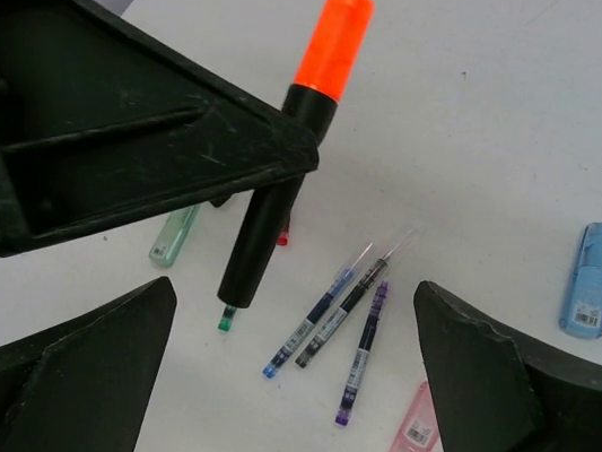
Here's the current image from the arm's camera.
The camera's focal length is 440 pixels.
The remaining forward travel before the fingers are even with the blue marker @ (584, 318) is 6.8 cm.
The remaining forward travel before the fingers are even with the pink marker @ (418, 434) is 0.9 cm.
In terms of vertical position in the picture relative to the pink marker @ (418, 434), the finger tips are further up.
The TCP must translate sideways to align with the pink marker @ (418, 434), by 8.0 cm right.
